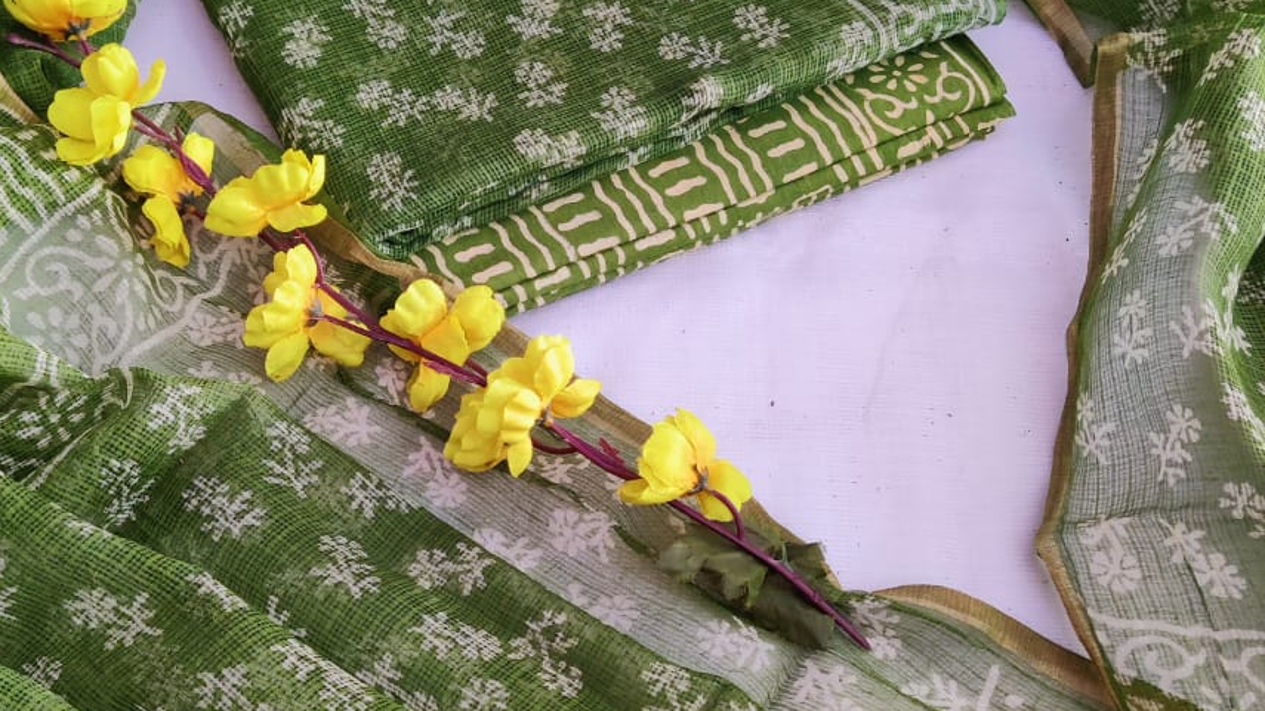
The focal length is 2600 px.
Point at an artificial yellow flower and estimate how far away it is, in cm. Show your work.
Position in the image: (518, 407)
Endpoints: (454, 464), (573, 358)
Apparent size = √((573 - 454)² + (464 - 358)²) = 159 px
True size ≈ 5.3 cm
Distance = focal length · true size / apparent size = 2600 · 5.3 / 159 = 86.7 cm
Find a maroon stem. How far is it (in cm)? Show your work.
Position in the image: (480, 376)
Endpoints: (36, 46), (866, 642)
Apparent size = √((866 - 36)² + (642 - 46)²) = 1022 px
True size ≈ 35.0 cm
Distance = focal length · true size / apparent size = 2600 · 35.0 / 1022 = 89.0 cm
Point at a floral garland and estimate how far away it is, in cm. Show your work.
Position in the image: (345, 330)
Endpoints: (5, 5), (860, 640)
Apparent size = √((860 - 5)² + (640 - 5)²) = 1065 px
True size ≈ 37.1 cm
Distance = focal length · true size / apparent size = 2600 · 37.1 / 1065 = 90.6 cm
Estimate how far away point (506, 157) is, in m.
0.961
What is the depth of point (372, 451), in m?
0.930
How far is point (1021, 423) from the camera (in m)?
0.942
